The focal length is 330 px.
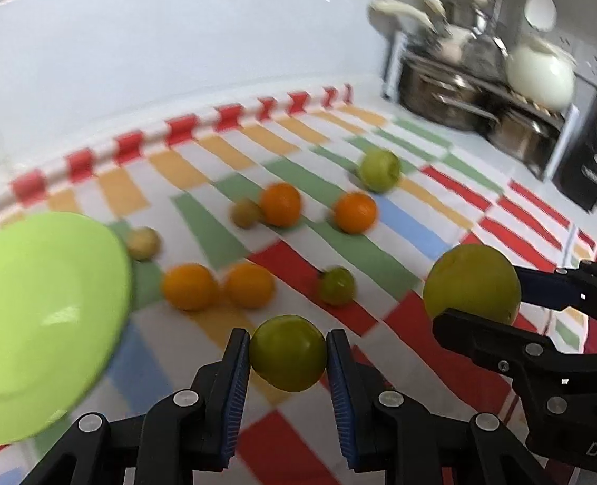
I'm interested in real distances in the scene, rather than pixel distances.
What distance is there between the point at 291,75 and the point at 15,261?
0.48 meters

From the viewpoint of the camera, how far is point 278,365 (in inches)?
4.26

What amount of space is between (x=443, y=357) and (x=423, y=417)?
0.16 metres

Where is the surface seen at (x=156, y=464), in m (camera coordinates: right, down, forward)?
(-0.030, 0.047, 0.052)

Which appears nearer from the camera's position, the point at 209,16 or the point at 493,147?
the point at 209,16

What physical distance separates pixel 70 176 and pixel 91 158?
34 mm

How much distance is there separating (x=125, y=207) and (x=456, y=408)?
0.34 metres

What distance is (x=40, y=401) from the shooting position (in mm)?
133

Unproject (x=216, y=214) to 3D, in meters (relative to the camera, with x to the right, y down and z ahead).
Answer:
(-0.078, -0.027, 0.301)

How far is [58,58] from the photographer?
0.24 metres

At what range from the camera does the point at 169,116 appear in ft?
1.24

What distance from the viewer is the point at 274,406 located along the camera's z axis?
0.17 meters

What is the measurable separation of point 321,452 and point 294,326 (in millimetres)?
97

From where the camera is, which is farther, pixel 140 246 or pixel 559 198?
pixel 559 198

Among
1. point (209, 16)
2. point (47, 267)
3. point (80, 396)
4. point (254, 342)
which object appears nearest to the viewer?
point (254, 342)

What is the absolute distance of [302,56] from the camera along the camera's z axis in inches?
19.16

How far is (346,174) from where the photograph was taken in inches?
15.06

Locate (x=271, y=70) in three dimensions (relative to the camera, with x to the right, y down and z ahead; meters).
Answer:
(-0.041, -0.274, 0.462)

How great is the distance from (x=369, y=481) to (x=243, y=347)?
11.8 centimetres

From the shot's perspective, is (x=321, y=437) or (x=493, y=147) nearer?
(x=321, y=437)

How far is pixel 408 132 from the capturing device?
1.654 feet

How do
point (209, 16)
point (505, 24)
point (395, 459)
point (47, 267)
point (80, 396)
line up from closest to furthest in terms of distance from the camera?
1. point (395, 459)
2. point (80, 396)
3. point (47, 267)
4. point (209, 16)
5. point (505, 24)

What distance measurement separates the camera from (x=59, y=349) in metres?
0.17
